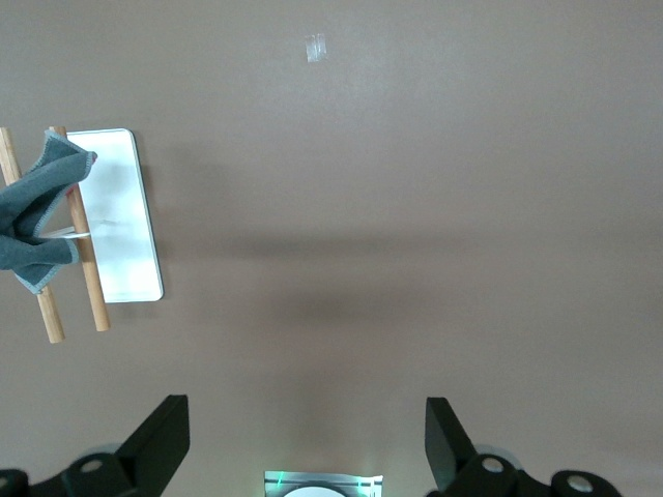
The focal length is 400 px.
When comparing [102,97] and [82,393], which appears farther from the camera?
[82,393]

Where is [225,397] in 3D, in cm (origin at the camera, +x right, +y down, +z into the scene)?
(-17.1, 22.5, 62.4)

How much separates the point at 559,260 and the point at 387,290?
0.771ft

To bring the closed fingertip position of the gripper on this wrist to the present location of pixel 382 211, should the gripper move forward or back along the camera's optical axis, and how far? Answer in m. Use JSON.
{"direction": "forward", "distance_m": 0.371}

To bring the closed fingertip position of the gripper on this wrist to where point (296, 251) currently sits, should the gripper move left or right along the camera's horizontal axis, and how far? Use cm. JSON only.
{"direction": "left", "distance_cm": 4.2}

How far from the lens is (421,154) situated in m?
0.513

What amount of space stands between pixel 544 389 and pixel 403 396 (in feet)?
0.683

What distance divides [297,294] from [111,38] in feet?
1.329

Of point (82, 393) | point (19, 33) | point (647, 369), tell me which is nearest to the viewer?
point (19, 33)

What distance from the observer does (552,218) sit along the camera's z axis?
52.5 cm

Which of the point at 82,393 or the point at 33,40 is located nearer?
the point at 33,40

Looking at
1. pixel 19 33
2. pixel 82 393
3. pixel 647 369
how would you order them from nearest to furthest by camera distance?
pixel 19 33, pixel 647 369, pixel 82 393

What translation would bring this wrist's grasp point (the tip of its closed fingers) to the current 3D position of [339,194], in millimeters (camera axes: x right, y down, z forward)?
(16, -140, 368)

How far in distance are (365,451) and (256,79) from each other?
0.571 metres

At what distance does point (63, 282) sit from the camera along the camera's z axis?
1.929 feet

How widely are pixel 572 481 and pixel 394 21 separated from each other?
0.504 m

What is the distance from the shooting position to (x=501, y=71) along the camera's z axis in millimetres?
483

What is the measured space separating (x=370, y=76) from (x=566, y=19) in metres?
0.234

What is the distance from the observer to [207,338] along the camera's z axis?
1.964 ft

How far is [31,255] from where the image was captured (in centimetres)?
37.7

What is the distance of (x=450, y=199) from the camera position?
1.726 ft

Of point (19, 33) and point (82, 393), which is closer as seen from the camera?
point (19, 33)

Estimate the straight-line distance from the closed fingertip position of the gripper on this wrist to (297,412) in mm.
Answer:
499

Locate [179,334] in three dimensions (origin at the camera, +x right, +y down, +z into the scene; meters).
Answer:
(-0.232, 0.123, 0.600)

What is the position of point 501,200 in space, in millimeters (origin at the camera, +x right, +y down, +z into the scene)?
(218, -69, 523)

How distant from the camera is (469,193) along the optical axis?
0.523 m

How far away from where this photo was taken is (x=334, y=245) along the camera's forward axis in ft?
1.809
